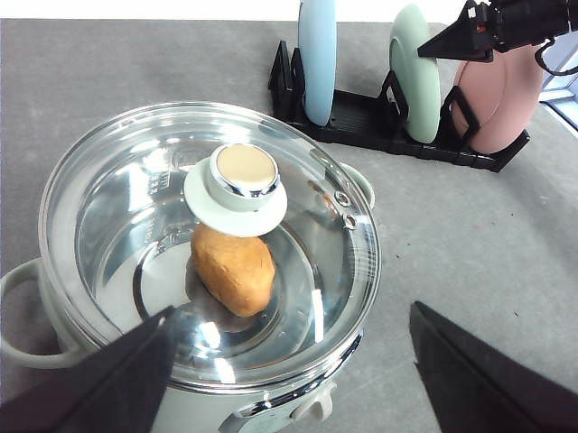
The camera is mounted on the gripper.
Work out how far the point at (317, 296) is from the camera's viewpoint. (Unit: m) 0.384 m
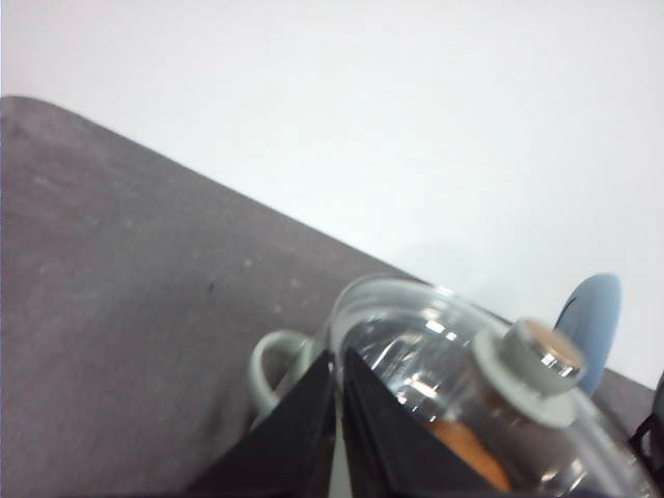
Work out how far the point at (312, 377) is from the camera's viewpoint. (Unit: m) 0.108 m
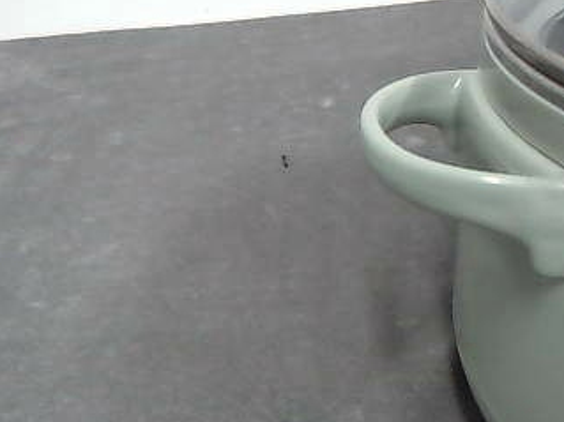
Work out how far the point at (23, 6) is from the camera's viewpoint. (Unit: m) 0.726 m
